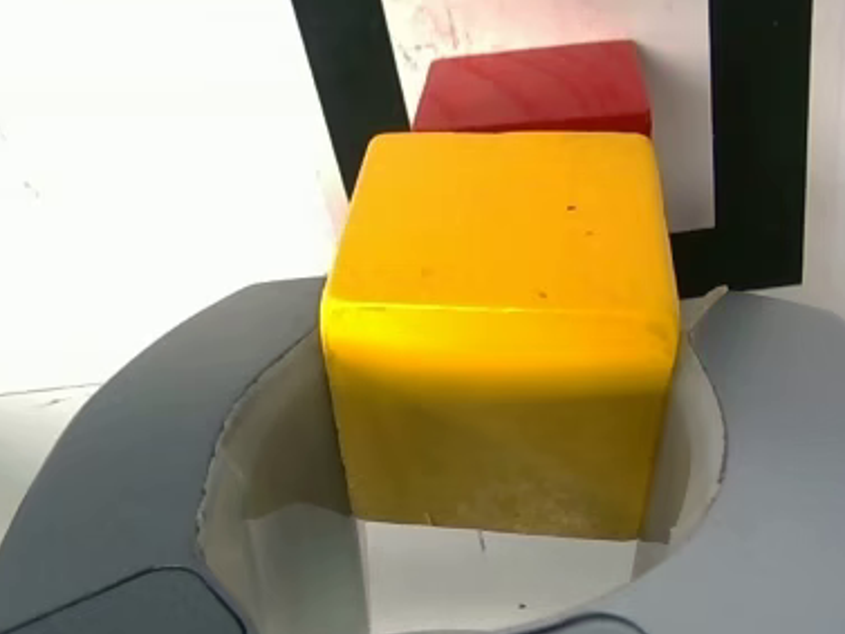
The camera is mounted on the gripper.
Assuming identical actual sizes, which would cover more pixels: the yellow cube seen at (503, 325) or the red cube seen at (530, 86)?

the yellow cube

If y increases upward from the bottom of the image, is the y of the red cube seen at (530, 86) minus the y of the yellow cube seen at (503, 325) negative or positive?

positive

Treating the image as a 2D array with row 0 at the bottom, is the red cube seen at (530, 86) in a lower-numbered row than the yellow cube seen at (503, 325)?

no

